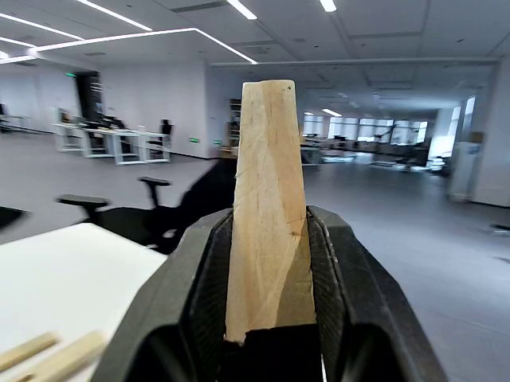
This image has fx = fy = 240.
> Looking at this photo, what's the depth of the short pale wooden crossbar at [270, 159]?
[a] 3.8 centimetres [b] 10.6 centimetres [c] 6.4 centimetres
[b] 10.6 centimetres
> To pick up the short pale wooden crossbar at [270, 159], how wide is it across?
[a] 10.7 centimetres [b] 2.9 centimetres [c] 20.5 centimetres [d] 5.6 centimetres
[b] 2.9 centimetres
